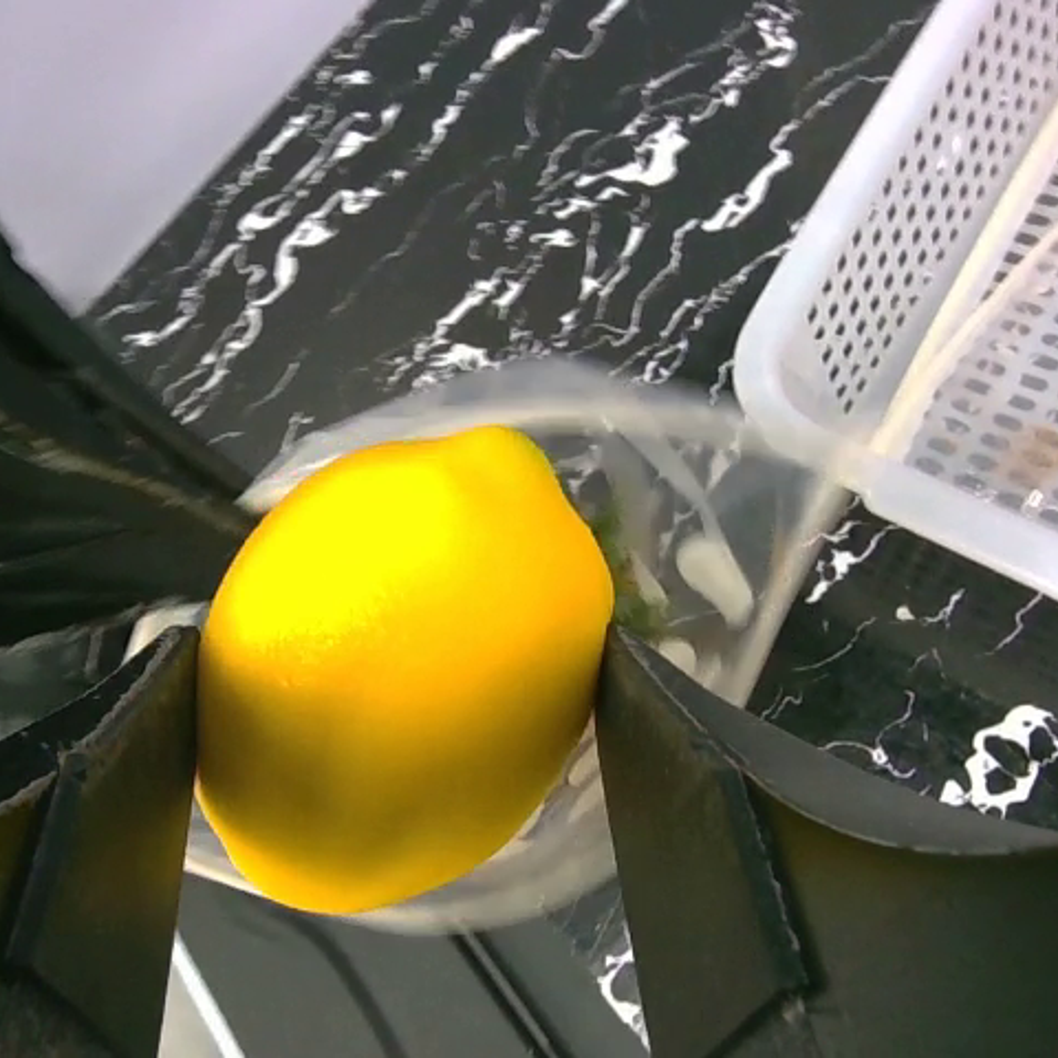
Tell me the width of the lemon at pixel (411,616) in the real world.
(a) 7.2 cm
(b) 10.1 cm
a
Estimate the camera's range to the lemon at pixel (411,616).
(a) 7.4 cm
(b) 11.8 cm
b
